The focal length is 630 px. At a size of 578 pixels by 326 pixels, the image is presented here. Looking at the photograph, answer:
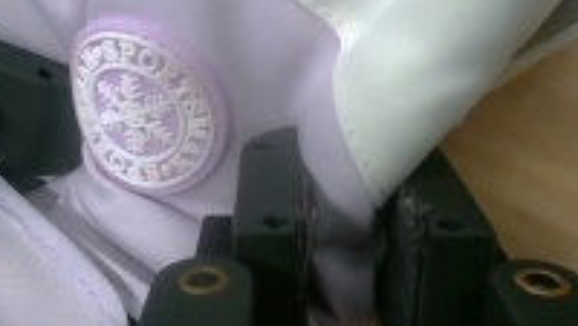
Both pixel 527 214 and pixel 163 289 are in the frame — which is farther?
pixel 527 214

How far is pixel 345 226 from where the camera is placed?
0.314 feet

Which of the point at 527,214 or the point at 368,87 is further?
the point at 527,214

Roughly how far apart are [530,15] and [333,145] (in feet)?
0.103

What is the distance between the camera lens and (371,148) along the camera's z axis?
0.089m

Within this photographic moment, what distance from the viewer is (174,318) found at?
63mm

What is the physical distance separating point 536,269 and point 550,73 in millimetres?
106

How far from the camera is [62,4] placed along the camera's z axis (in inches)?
3.82

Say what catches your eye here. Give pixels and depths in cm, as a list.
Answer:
- round embossed snowflake badge [145,108]: 9.7 cm

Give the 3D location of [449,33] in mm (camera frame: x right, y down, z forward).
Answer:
(20, -17, 81)

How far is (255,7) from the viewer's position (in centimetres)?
9.1

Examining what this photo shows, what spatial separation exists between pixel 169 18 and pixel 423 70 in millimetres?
38

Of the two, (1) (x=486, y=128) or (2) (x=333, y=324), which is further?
(1) (x=486, y=128)

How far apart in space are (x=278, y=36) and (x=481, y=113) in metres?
0.090

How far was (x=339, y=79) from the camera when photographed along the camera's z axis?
9.0 centimetres

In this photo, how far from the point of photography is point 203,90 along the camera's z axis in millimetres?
96

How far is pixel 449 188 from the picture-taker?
8.7 centimetres

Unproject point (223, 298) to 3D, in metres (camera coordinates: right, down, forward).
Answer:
(-0.007, 0.014, 0.067)
